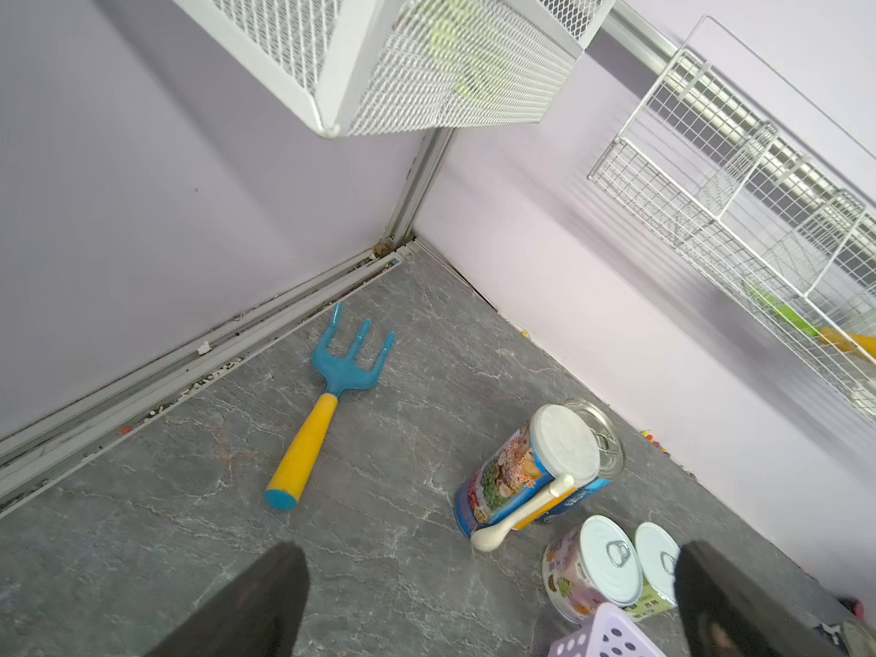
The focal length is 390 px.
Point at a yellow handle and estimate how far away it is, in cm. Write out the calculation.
Position in the image: (292, 474)
Edge pixels: (276, 507), (332, 395)
Apparent size = √((332 − 276)² + (507 − 395)²) = 125 px
Real size ≈ 10.1 cm
Distance = focal length × real size ÷ apparent size = 390 × 10.1 ÷ 125 = 31.5 cm
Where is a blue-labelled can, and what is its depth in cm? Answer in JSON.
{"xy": [612, 455], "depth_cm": 39.7}
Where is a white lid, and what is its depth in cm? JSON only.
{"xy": [608, 554], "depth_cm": 37.7}
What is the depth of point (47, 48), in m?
0.181
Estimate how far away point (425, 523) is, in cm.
36.4
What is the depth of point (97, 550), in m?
0.243
